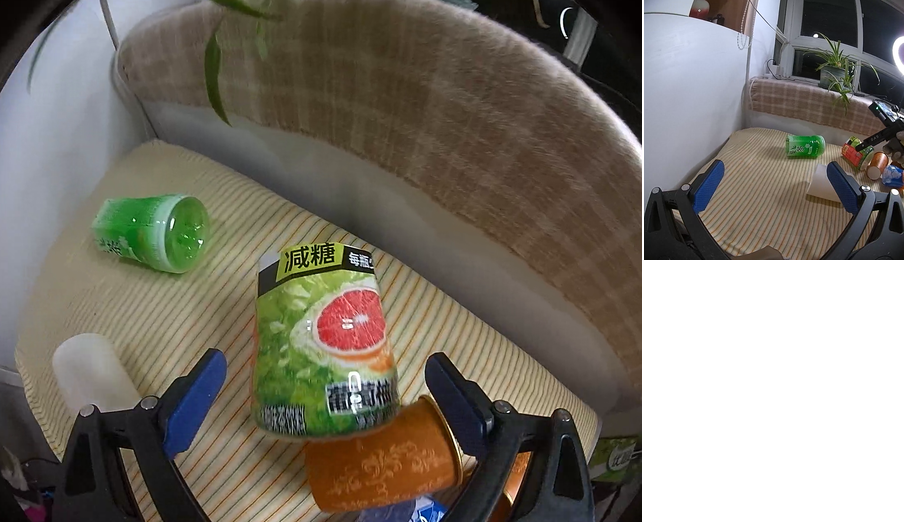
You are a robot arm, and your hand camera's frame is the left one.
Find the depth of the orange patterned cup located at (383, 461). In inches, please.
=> 3.7 inches
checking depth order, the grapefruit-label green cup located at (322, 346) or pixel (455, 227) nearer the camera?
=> the grapefruit-label green cup located at (322, 346)
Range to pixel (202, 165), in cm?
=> 26.4 centimeters
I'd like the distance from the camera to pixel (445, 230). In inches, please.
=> 7.5 inches
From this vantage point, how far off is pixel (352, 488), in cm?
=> 8.9 centimeters
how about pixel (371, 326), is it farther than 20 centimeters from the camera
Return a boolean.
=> false
